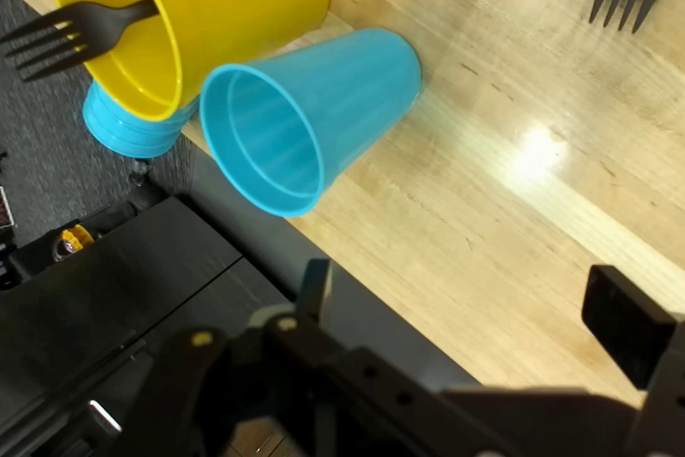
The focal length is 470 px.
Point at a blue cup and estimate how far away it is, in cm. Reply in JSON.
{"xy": [302, 106], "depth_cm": 18.9}
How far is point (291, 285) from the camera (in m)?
2.415
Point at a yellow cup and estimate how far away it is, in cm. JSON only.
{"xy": [206, 33], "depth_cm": 21.3}
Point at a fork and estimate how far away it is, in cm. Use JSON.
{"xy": [96, 23], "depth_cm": 23.5}
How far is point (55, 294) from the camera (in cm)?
185.4
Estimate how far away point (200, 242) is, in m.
2.304
